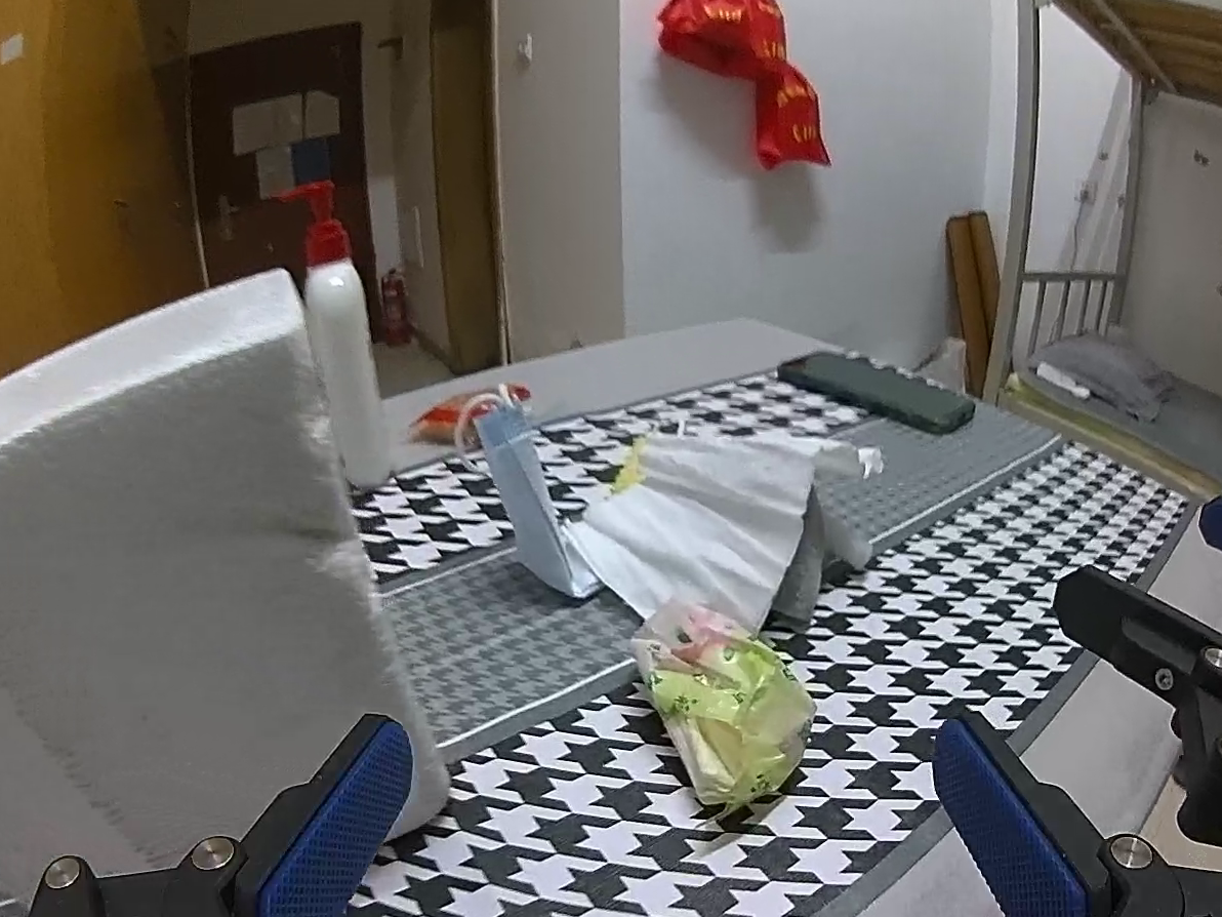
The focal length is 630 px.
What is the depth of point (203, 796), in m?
0.126
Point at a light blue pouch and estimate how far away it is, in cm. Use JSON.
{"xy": [502, 433], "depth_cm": 25.4}
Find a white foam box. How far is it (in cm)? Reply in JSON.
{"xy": [201, 650], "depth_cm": 11.5}
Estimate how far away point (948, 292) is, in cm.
212.4
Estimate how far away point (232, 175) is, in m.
2.451
